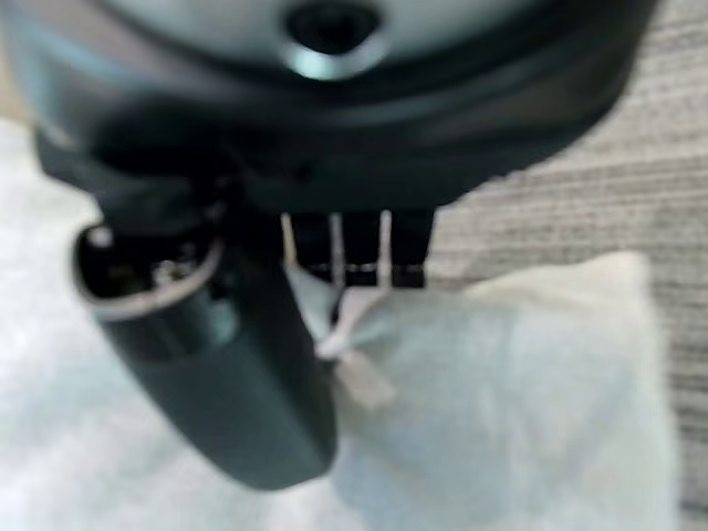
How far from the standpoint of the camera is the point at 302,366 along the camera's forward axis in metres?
0.093

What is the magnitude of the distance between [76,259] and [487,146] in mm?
72

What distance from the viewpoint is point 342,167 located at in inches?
2.21

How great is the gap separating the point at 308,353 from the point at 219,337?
0.110 ft

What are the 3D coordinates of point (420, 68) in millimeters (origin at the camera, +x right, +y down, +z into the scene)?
(9, -28, 46)

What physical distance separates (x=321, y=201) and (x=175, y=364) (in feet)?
0.144

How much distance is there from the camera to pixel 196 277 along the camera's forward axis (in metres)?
0.060

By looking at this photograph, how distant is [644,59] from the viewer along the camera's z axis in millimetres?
280

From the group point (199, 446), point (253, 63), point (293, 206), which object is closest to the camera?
point (253, 63)

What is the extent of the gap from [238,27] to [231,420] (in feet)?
0.266

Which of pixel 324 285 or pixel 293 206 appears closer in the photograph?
pixel 293 206

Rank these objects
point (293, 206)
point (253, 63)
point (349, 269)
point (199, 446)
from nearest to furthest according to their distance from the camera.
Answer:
point (253, 63), point (293, 206), point (199, 446), point (349, 269)

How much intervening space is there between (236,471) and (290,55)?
10.8 cm

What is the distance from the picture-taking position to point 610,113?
0.176 ft

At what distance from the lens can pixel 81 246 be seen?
0.060 m

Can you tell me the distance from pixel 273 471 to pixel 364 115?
105 mm

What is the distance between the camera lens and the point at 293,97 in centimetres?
4.5

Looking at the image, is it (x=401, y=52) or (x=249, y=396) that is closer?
(x=401, y=52)

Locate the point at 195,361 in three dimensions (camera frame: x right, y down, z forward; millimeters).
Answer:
(-33, 17, 69)

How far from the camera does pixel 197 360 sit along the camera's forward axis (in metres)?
0.069

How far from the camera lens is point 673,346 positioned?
25.1cm

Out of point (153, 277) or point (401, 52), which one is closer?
point (401, 52)

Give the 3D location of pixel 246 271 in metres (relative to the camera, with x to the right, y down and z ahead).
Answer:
(-0.022, -0.001, 0.068)
